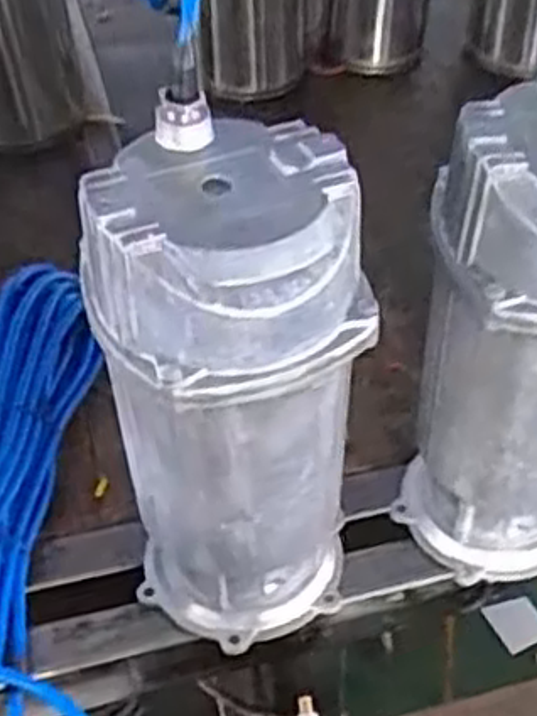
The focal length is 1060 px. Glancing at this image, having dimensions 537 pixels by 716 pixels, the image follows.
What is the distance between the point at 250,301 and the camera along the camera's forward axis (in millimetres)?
464

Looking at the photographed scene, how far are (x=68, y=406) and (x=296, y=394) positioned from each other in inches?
11.92

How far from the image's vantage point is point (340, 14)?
110.2 centimetres

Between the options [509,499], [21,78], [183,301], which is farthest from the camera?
[21,78]

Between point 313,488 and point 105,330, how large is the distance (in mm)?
141

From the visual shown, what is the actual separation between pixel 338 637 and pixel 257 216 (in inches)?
13.40

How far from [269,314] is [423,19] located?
0.749 meters

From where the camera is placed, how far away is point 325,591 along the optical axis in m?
0.661

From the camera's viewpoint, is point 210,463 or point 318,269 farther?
point 210,463

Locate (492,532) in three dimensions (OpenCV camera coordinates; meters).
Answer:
(0.146, 0.113, 0.672)

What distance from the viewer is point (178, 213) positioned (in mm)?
470

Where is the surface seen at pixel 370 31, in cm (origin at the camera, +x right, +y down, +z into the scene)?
(10.6, -32.9, 112.0)

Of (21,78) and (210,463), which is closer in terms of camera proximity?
(210,463)

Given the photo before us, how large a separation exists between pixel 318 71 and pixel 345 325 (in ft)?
2.289

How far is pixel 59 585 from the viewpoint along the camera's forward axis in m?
0.689

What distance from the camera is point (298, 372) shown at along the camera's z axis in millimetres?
494

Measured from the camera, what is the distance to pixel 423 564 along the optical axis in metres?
0.683

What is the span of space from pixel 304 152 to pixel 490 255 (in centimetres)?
10.3

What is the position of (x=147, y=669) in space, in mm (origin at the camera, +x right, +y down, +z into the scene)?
(-76, 196, 655)

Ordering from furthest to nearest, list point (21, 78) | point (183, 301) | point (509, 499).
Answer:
point (21, 78), point (509, 499), point (183, 301)

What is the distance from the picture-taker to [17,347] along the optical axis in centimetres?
78.4

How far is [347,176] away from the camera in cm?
49.7

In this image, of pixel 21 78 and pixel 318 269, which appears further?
pixel 21 78
